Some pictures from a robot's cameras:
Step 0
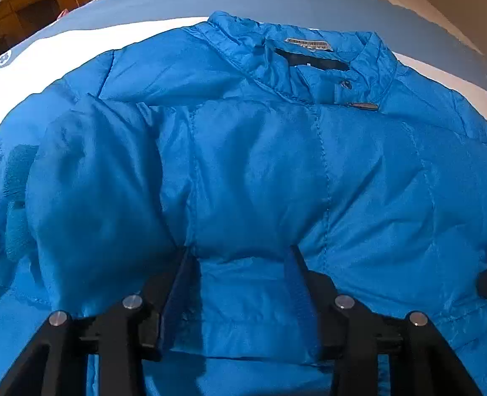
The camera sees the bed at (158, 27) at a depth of 22.4 centimeters.
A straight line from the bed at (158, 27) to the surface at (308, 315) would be 29.0 centimeters long.
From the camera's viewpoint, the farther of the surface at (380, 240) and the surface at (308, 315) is the surface at (380, 240).
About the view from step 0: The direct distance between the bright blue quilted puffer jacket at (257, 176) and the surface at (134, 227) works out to 6.0 centimeters.
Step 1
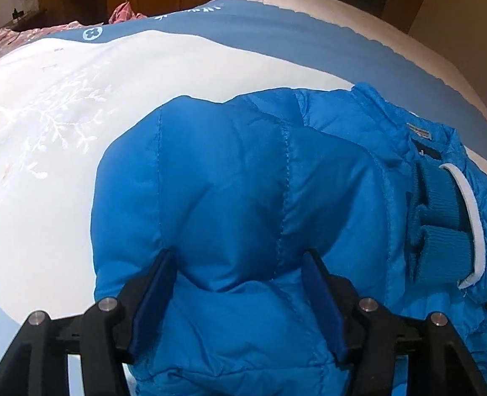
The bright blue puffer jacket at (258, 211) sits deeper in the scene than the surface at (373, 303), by 2.9 centimeters.
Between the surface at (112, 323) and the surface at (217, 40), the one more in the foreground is the surface at (112, 323).
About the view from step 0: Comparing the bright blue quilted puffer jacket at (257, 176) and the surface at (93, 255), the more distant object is the bright blue quilted puffer jacket at (257, 176).
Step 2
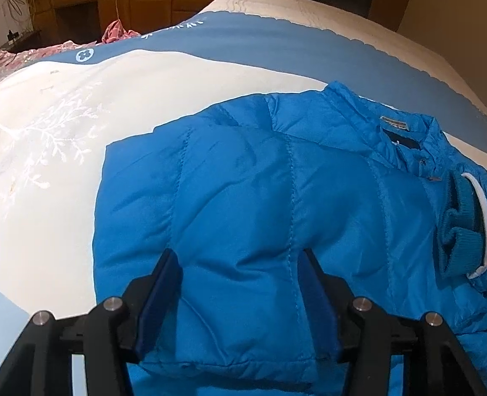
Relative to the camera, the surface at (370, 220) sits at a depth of 14.3 centimeters.
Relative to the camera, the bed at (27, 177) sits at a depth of 17.2 centimeters.
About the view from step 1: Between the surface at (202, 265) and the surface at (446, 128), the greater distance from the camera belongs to the surface at (446, 128).
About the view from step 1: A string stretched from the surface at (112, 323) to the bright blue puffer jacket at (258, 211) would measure 6.7 centimeters.
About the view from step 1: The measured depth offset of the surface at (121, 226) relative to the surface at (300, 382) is 2.4 centimeters.
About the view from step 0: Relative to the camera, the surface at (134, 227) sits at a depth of 10.1 centimeters.
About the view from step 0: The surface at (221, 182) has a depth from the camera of 11.6 centimeters.
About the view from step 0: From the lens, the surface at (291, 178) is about 12.0 centimeters away.
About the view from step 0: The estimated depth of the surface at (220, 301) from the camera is 10.7 centimeters.
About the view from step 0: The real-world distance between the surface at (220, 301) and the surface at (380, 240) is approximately 8.2 centimeters.
